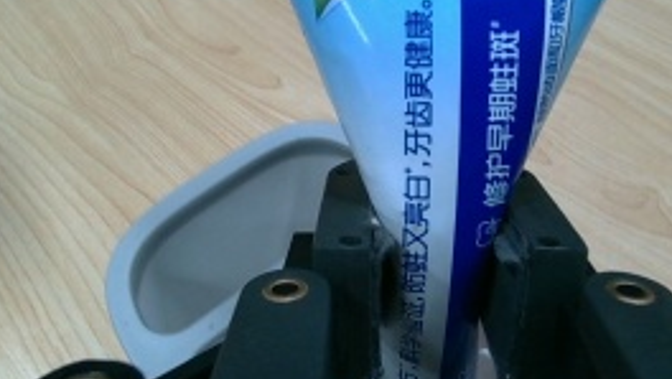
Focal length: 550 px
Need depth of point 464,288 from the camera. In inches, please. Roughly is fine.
3 in.
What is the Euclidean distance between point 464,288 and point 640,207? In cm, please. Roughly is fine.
My estimate is 21 cm.
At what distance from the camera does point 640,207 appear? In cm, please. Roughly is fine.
25 cm from the camera.
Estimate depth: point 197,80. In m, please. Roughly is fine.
I'd estimate 0.33 m.
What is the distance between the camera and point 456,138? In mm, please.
It's 75 mm away.
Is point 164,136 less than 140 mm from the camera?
No
